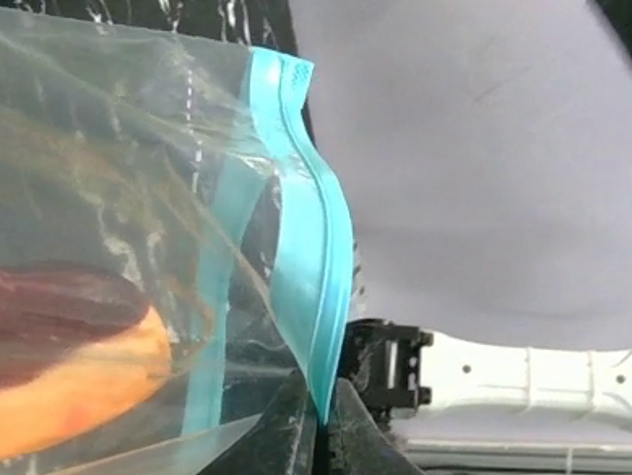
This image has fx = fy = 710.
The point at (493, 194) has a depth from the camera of 31 in.
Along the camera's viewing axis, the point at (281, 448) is 4 in out.
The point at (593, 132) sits 29 in from the camera.
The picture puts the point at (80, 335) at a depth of 6 in.
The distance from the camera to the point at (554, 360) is 21 in.
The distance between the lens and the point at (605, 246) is 30 in.
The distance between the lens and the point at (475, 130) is 30 in.
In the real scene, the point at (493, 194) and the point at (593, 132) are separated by 5 in, point to point.
